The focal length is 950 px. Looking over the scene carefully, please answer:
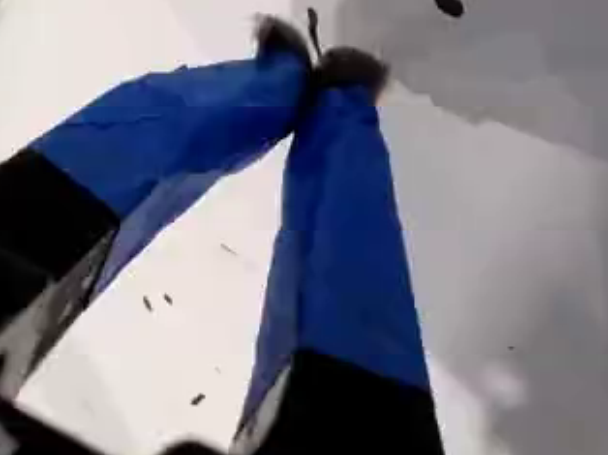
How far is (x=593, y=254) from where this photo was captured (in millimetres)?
143

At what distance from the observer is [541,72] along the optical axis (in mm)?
136

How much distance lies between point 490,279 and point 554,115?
0.109 ft

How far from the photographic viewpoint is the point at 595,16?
5.01 inches

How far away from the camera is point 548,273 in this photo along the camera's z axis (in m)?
0.150

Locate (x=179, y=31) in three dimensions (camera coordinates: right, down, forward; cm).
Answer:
(-2.5, -3.9, 18.6)

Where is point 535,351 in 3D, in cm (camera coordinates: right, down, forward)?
(3.8, 2.0, 15.8)

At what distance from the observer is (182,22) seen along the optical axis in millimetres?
185

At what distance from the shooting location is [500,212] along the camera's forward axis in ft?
0.498

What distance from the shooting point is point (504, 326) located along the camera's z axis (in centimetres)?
16.1

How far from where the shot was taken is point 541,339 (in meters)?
0.157

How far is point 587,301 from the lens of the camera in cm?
14.7

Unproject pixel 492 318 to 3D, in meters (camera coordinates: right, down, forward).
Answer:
(0.032, 0.015, 0.162)
